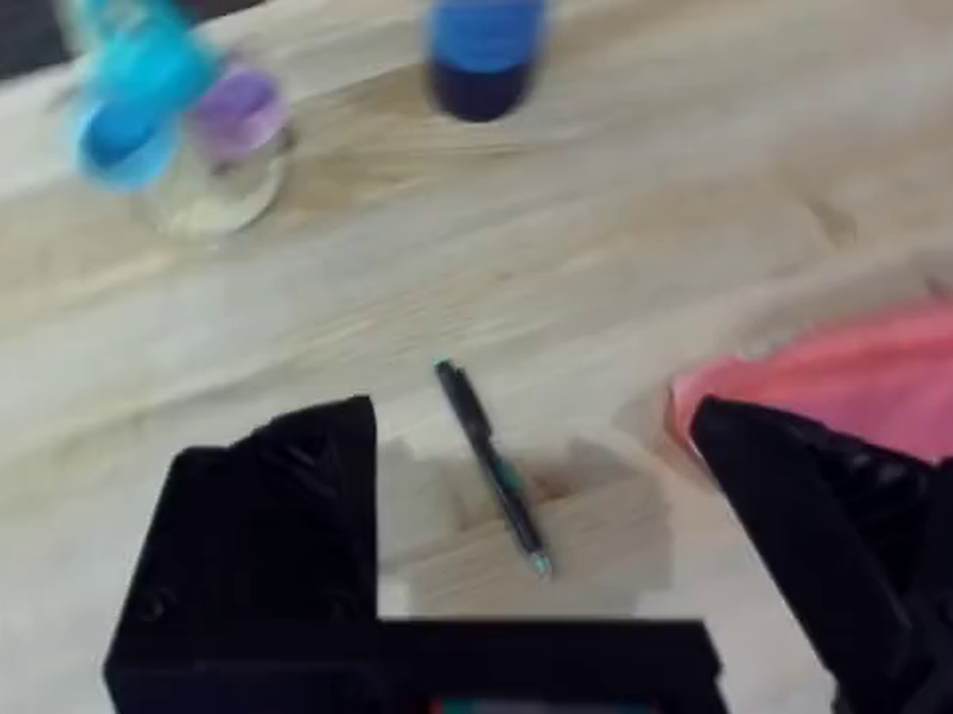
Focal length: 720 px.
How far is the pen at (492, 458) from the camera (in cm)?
43.5
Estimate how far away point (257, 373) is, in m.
0.48
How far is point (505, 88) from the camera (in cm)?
47.2
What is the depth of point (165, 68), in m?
0.34
